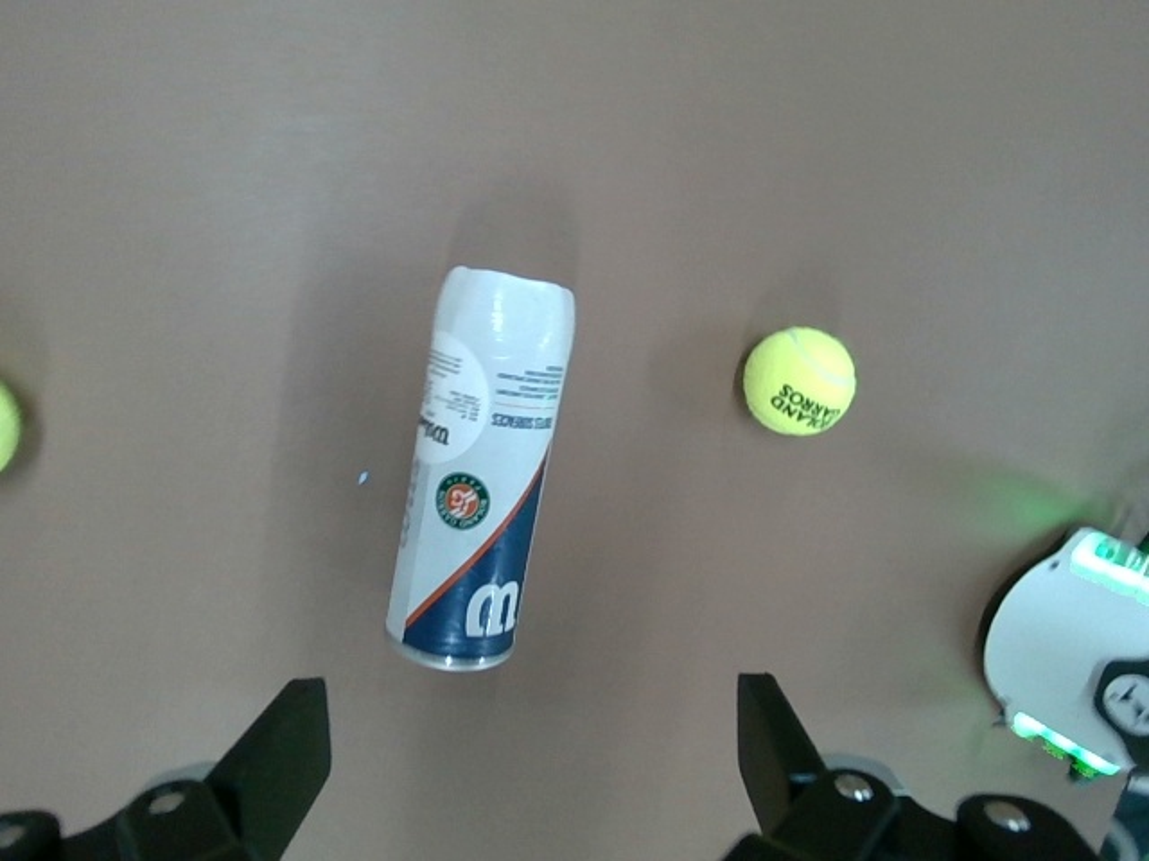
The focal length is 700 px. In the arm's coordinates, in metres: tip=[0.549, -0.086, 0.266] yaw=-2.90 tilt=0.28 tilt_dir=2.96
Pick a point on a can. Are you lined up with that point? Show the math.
Can: at (505, 327)
Going straight down, the gripper lands at: (453, 464)
Error right in the image ≈ 0.029 m
Error up in the image ≈ 0.069 m
Image right, in the arm's axes = (cos(yaw), sin(yaw)) = (cos(-2.90), sin(-2.90)) = (-0.971, -0.239)
Image up, in the arm's axes = (-sin(yaw), cos(yaw)) = (0.239, -0.971)
Move = error right × image right + error up × image up = 0.029 × (-0.971, -0.239) + 0.069 × (0.239, -0.971) = (-0.012, -0.074) m
New position = tip + move = (0.549, -0.086) + (-0.012, -0.074) = (0.537, -0.160) m
Length of the move = √((-0.012)² + (-0.074)²) = 0.075 m
Lined up (within 0.02 m)? 0.075 ≥ 0.02, so no
